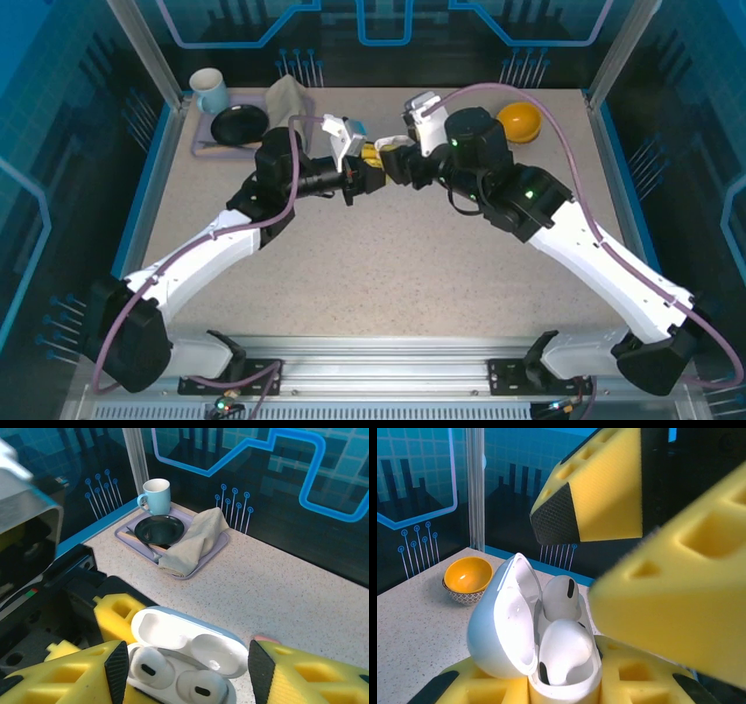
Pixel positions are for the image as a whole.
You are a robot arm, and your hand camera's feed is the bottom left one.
Give your best guess for how wide the pale mug at pixel (x=157, y=496) is. In metres, please. Answer in a sentence.
Answer:
The pale mug at pixel (x=157, y=496) has a width of 0.100 m.
Farther one, the black plate at pixel (x=159, y=531) or the beige cloth at pixel (x=193, y=543)? Answer in a sentence.
Answer:
Between the black plate at pixel (x=159, y=531) and the beige cloth at pixel (x=193, y=543), the more distant from the lens is the black plate.
the depth at the lavender tray at pixel (x=122, y=533) (metres)? Answer in a sentence.
Answer:
Seen from the camera, the lavender tray at pixel (x=122, y=533) lies at a depth of 0.703 m.
